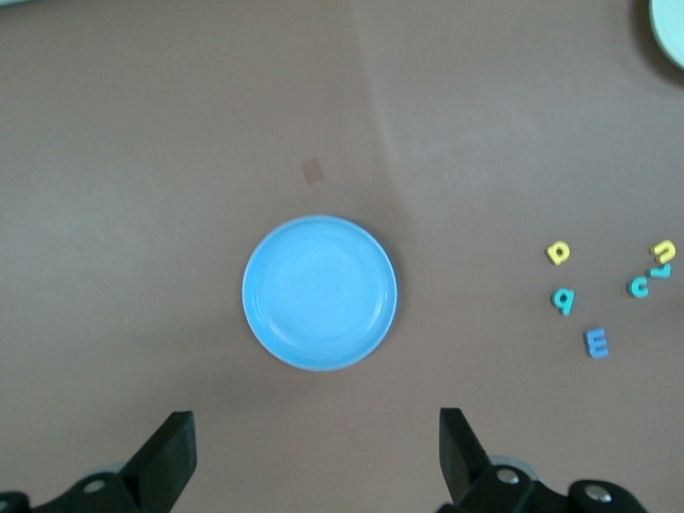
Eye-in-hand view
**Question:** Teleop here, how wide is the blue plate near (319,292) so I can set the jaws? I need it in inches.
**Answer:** 7.9 inches

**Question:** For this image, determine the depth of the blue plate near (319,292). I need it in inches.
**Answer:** 21.6 inches

